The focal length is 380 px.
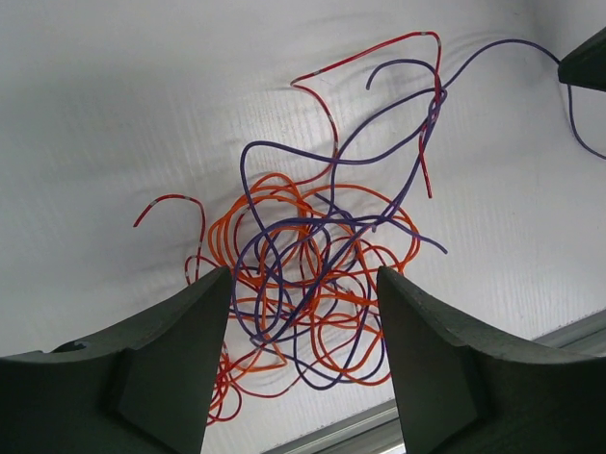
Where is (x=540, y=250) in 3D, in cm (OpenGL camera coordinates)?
(16.6, -1.7, -26.3)

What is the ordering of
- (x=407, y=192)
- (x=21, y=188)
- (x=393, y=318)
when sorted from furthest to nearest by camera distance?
(x=407, y=192)
(x=21, y=188)
(x=393, y=318)

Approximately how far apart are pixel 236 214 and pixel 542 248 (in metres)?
0.215

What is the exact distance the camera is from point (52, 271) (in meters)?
0.183

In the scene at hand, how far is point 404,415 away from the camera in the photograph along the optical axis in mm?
107

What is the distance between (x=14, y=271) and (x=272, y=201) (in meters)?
0.129

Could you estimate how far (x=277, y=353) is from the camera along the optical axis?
22.2cm

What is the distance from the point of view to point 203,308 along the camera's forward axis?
0.357 feet

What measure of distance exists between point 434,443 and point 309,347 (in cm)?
15.4

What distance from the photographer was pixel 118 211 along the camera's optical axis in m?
0.185

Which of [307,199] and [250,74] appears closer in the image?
[250,74]

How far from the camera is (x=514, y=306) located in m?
0.268

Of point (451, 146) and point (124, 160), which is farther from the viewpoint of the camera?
point (451, 146)

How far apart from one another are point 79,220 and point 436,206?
0.198m

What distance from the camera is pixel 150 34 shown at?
17.3 cm

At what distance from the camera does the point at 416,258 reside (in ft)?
0.777

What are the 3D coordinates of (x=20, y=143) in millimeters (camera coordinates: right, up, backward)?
(-129, 38, -168)

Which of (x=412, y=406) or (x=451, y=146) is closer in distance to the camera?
(x=412, y=406)

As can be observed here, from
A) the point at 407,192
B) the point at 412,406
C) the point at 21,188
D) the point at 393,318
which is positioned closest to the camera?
the point at 412,406

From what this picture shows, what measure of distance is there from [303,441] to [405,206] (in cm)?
16.8

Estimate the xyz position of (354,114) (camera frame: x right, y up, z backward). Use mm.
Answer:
(26, 61, -207)

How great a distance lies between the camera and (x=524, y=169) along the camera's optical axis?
244 millimetres

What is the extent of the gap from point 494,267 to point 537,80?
122 mm
